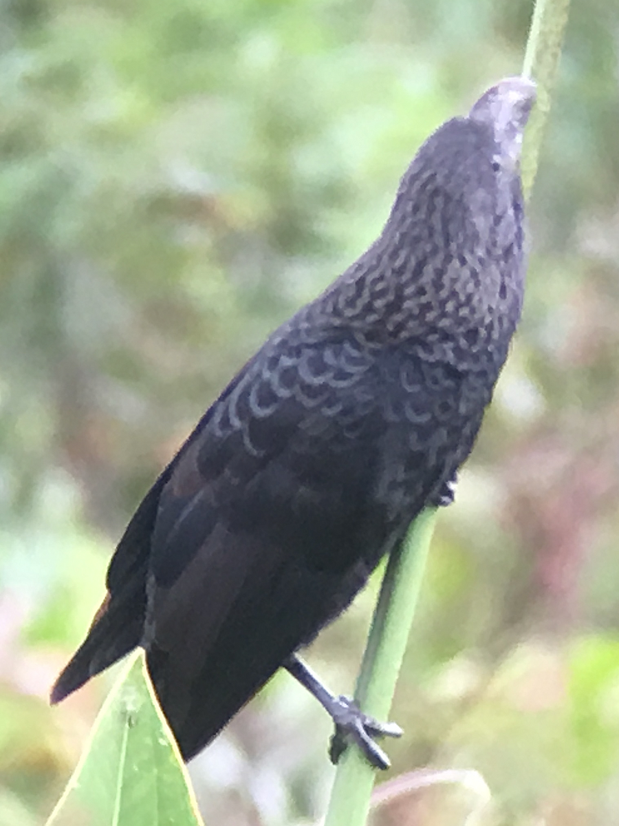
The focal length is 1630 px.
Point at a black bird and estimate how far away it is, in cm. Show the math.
Location: (329, 445)
Edges: (160, 702), (531, 82)
Apparent span = sqrt((531 - 160)^2 + (702 - 82)^2) = 723 px
True span: about 23.0 cm
Distance from the camera = focal length * true span / apparent span = 1630 * 23.0 / 723 = 51.9 cm
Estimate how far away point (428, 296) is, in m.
0.506
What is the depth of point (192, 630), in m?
0.519
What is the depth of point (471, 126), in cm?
51.3
